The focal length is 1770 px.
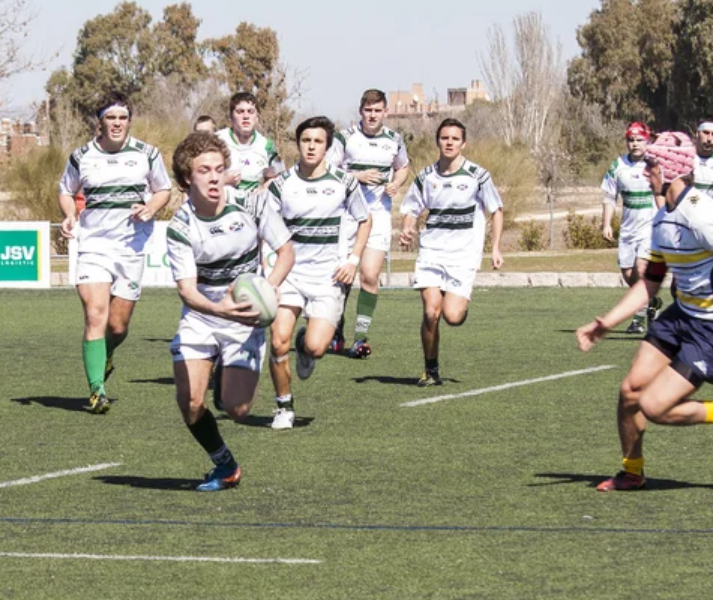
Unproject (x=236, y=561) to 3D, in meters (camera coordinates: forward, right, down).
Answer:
(7.71, -0.52, 1.14)

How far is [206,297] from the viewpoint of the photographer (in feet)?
31.9

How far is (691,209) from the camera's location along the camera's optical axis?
8.95 meters

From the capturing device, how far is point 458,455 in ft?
36.1

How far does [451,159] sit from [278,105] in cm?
4985

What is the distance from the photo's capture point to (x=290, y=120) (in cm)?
6867

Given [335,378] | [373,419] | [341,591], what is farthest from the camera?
[335,378]

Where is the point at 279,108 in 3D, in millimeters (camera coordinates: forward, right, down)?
(66798, -2884, -7212)

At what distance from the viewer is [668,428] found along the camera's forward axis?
12.1 m

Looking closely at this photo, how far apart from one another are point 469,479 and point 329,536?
1914mm

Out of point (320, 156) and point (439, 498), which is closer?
point (439, 498)

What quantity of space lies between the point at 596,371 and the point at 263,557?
28.3 feet

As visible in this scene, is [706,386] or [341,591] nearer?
[341,591]

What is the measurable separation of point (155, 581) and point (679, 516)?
9.03ft

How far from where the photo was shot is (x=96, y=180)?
1371 centimetres

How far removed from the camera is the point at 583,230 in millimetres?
43239

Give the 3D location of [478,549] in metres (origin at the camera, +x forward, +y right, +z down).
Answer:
(7.92, 0.55, 1.12)

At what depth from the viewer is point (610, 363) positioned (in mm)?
16703

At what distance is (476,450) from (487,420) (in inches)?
59.2

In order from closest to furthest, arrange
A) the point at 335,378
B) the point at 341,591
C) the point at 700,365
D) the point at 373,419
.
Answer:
1. the point at 341,591
2. the point at 700,365
3. the point at 373,419
4. the point at 335,378

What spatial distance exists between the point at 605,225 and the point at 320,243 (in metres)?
8.35

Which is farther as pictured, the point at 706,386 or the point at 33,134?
the point at 33,134

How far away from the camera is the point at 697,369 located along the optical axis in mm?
9048
